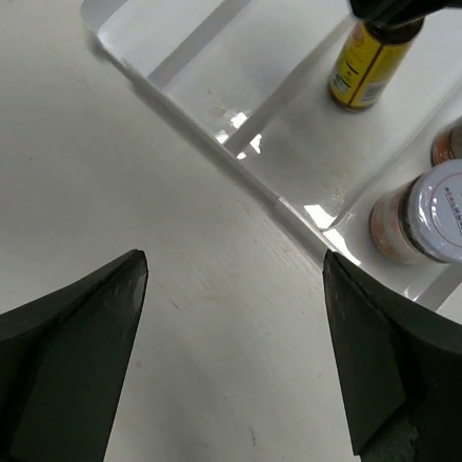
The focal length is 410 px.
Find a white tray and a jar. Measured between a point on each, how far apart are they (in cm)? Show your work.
White tray: pixel (226, 40), depth ≈ 34.9 cm
Jar: pixel (454, 215), depth ≈ 23.7 cm
Offset across the image ≈ 20.3 cm
Depth offset = 34.9 − 23.7 = 11.2 cm
Total distance = √(offset across the image² + depth offset²) = √(20.3² + 11.2²) = 23.2 cm
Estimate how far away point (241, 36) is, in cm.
35.0
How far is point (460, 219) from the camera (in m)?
0.24
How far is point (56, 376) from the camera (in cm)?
8.2
